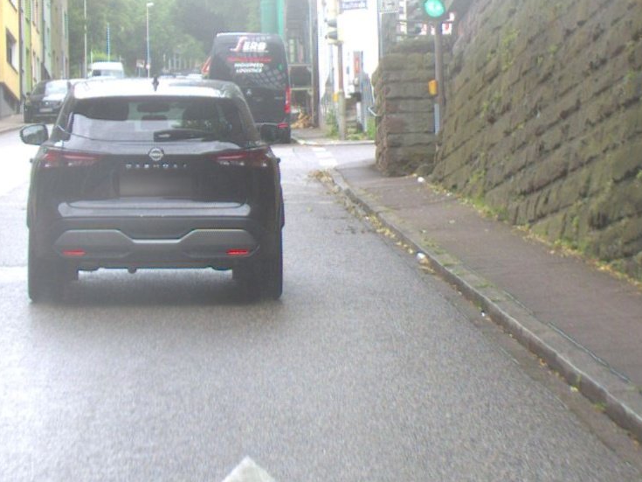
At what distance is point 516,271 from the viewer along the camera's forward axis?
76.7ft

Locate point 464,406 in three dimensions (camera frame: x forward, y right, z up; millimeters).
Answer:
(14683, 697, -801)

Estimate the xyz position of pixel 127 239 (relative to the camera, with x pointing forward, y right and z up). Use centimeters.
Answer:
(2031, -132, 1)

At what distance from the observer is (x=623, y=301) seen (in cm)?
2001

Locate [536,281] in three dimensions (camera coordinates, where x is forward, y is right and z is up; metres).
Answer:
(22.22, 1.59, -0.30)

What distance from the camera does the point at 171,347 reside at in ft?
59.0

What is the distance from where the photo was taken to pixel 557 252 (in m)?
25.9

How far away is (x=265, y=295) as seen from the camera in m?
20.4

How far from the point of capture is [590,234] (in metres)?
25.3

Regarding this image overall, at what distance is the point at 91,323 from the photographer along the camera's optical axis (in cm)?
2028

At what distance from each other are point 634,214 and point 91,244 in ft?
15.4

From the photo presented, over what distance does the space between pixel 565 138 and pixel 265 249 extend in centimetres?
893

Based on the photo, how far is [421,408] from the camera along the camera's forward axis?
1462cm

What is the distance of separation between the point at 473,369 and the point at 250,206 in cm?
407

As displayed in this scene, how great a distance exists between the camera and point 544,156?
100.0 ft

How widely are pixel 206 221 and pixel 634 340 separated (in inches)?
163
